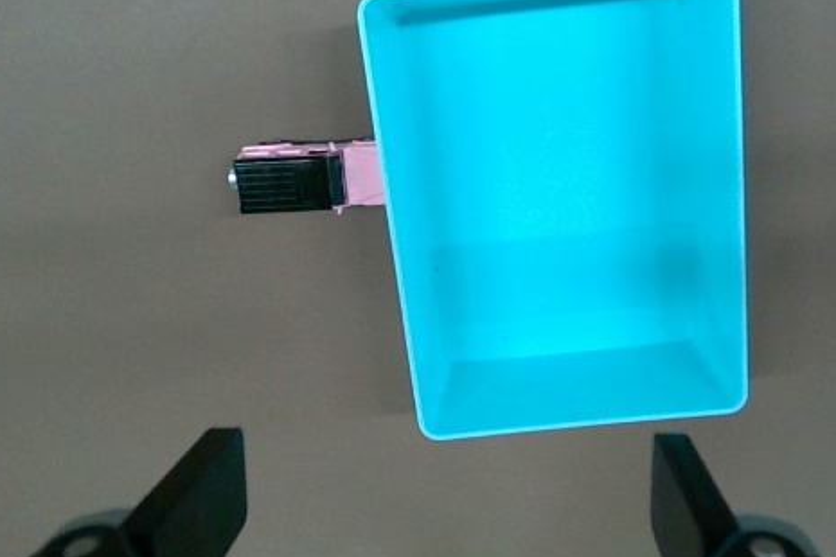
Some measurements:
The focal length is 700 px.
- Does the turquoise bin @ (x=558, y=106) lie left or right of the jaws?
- Hmm, right.
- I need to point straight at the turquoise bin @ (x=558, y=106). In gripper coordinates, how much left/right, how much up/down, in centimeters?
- You'd move 5.9 centimeters right and 8.4 centimeters up.
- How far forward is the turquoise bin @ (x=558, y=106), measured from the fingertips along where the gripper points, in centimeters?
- That'd be 39.1 centimeters.
